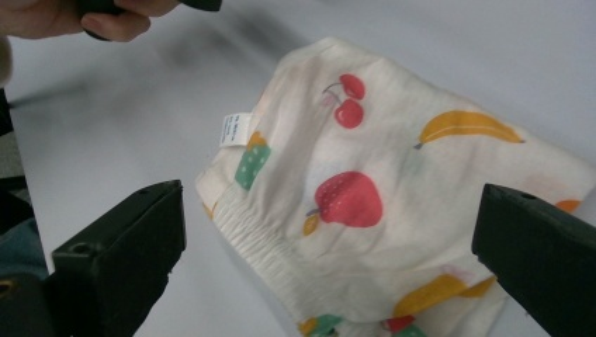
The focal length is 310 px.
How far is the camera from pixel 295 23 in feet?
0.760

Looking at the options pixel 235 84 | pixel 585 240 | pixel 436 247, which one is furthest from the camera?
pixel 235 84

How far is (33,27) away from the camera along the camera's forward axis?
0.199 metres

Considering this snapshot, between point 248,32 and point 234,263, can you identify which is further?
point 248,32

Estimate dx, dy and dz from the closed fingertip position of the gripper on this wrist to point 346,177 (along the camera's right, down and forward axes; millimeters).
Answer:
(15, -2, 38)

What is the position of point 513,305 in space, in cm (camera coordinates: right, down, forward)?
(9.1, 5.8, 12.7)

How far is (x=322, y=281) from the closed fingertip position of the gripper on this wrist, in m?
0.049

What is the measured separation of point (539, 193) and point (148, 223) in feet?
0.493

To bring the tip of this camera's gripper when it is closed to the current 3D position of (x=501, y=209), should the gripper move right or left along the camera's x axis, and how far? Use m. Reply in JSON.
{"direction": "right", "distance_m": 0.045}

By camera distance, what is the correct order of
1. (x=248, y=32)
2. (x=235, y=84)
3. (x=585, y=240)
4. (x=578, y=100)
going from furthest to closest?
(x=248, y=32) > (x=235, y=84) > (x=578, y=100) > (x=585, y=240)

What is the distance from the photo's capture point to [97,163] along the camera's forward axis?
0.766 ft

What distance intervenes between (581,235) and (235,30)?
0.251 metres

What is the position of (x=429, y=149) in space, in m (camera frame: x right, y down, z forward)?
(0.065, -0.009, 0.151)

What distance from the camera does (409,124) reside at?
15.8 cm

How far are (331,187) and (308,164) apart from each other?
0.055 feet

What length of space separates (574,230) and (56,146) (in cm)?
32.6

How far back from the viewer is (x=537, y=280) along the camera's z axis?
6.9 cm

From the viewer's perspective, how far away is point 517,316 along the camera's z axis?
4.92 inches

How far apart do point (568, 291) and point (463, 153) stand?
3.59 inches

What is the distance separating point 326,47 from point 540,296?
150 millimetres

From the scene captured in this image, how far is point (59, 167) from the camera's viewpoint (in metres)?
0.245

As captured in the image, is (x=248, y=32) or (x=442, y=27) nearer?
(x=442, y=27)

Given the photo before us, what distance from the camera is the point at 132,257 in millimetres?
63

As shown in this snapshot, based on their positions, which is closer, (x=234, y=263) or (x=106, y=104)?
(x=234, y=263)

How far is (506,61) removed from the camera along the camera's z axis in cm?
17.2

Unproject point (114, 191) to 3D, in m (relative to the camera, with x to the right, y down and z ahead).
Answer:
(-0.131, 0.017, 0.217)

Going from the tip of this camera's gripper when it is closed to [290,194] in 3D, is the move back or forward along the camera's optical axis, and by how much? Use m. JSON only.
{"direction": "forward", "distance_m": 0.038}
